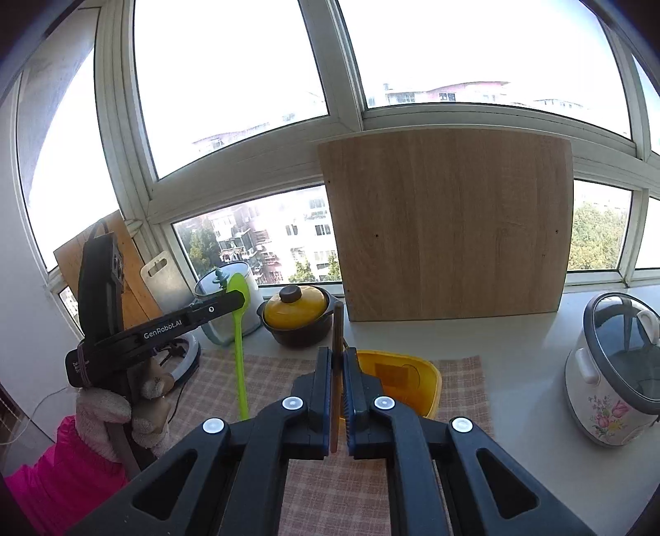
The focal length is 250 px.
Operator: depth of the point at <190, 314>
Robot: The point at <190, 314> sits about 17.4 cm away.
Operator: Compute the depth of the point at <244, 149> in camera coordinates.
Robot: It's roughly 50.8 cm from the lens.
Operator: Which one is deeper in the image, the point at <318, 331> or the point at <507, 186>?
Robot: The point at <318, 331>, it's more distant.
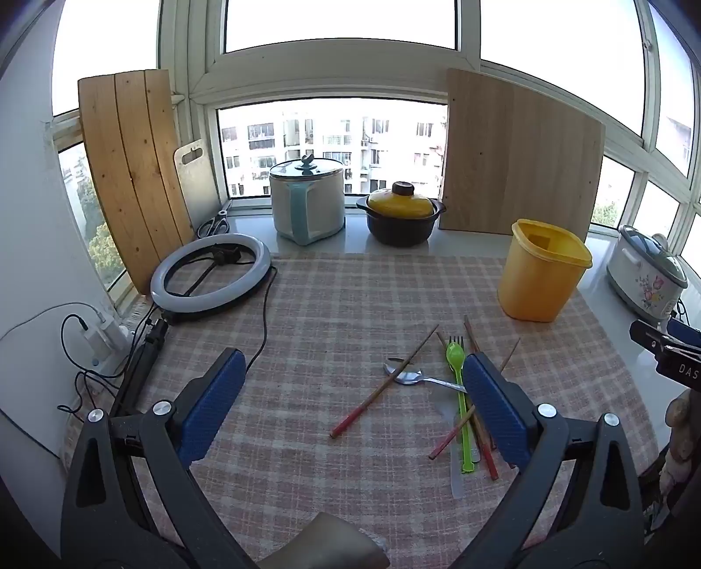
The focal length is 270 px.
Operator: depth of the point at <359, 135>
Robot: The point at <359, 135> sits about 65.2 cm away.
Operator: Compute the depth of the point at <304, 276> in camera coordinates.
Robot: It's roughly 48.5 cm from the lens.
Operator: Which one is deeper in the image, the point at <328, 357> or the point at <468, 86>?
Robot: The point at <468, 86>, it's more distant.
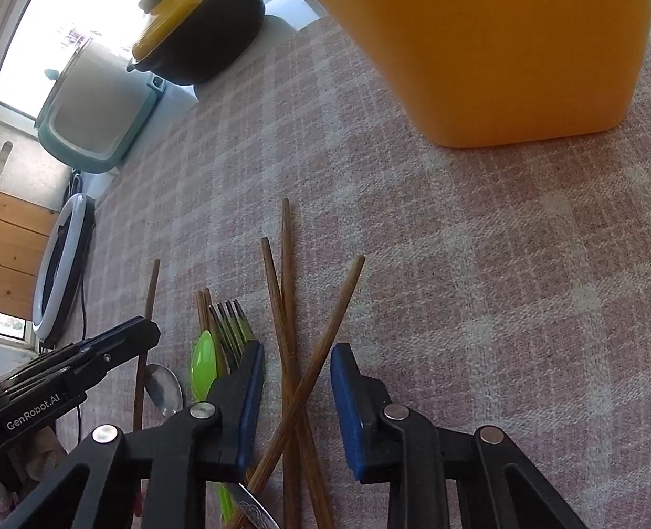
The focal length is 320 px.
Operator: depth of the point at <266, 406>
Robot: The point at <266, 406> sits about 15.1 cm away.
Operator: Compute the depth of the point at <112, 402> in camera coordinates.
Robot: It's roughly 23.2 cm from the lens.
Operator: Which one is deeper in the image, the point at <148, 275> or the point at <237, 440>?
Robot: The point at <148, 275>, it's more distant.
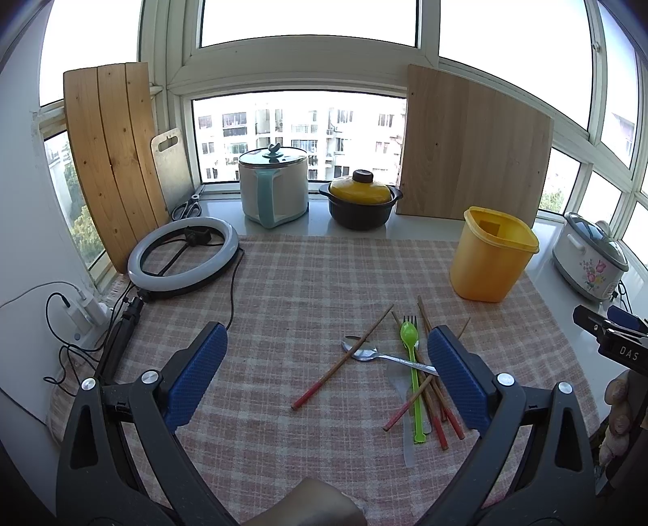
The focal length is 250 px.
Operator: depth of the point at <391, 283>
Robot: The point at <391, 283> sits about 43.4 cm away.
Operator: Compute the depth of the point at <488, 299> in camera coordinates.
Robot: It's roughly 38.9 cm from the lens.
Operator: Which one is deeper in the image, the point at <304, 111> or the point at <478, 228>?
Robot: The point at <304, 111>, it's more distant.
